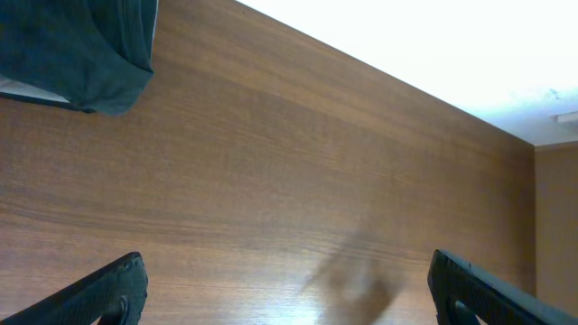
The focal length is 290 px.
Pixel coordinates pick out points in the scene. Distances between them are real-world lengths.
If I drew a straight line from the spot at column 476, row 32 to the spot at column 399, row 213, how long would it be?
Roughly 37.9 centimeters
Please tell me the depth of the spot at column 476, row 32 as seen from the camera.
Roughly 52.4 centimeters
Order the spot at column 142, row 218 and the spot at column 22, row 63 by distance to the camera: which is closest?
The spot at column 22, row 63
